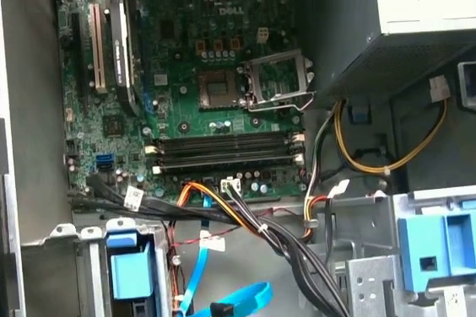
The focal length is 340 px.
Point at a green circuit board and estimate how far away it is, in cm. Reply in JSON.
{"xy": [195, 40], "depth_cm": 35.0}
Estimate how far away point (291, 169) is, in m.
0.35
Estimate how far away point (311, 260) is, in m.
0.27
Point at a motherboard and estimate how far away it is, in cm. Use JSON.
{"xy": [186, 89], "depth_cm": 34.3}
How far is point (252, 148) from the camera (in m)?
0.34
